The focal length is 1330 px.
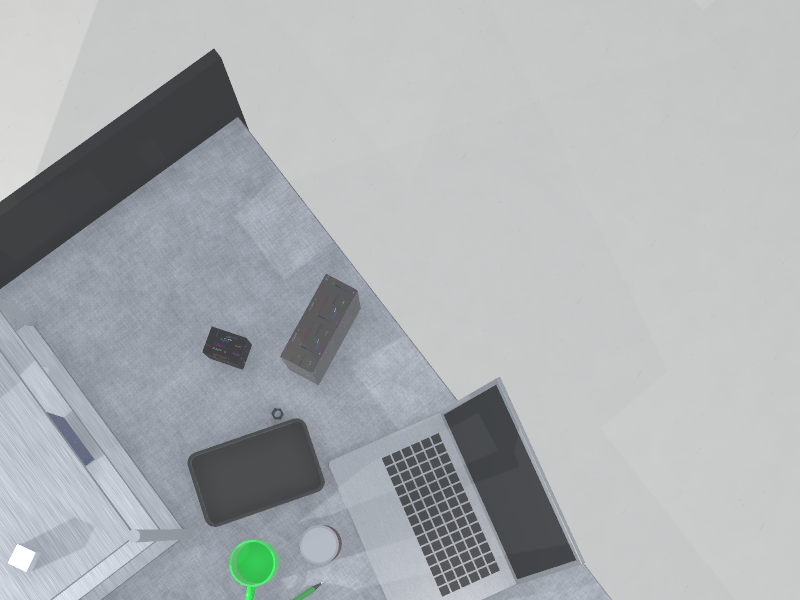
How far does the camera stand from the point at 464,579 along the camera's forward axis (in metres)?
2.33

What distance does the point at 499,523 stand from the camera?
7.607 feet

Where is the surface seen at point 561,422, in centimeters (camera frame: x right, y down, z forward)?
(36.4, 27.6, 299.6)

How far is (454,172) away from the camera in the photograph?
309.4 centimetres

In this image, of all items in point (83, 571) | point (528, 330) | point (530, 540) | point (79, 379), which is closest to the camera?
point (83, 571)

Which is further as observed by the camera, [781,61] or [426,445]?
[781,61]

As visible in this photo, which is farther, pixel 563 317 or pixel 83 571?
pixel 563 317

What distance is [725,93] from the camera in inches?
123.07

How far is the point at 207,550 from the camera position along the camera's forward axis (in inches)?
92.50

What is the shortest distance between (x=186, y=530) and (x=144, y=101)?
738 millimetres

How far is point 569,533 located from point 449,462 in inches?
11.27

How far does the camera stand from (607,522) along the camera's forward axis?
9.705 ft

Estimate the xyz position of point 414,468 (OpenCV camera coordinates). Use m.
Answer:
(0.026, 0.299, 2.361)

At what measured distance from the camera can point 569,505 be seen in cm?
296.5

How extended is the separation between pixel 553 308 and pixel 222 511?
101.7 centimetres

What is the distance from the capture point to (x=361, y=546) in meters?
2.35

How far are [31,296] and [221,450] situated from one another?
451 millimetres
